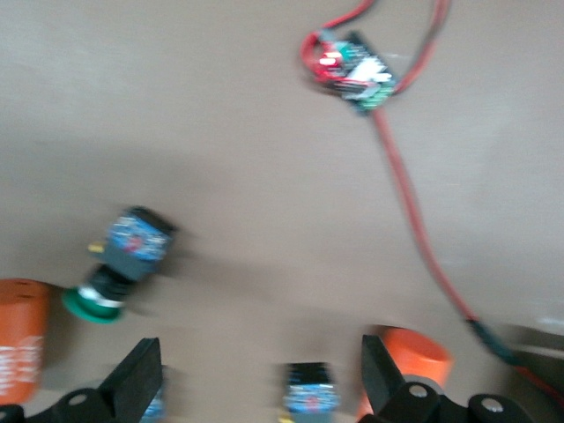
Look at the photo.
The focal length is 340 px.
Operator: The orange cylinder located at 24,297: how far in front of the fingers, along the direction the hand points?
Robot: 6.8 cm.
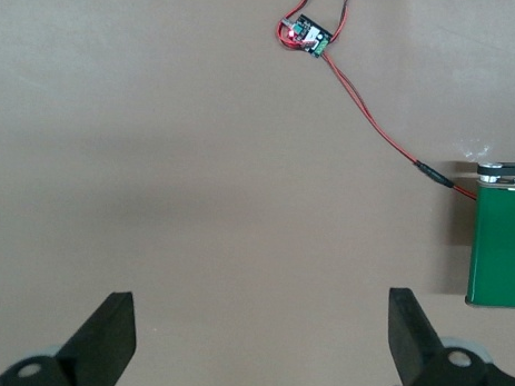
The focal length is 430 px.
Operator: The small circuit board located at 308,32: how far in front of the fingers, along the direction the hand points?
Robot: 39.6 cm.
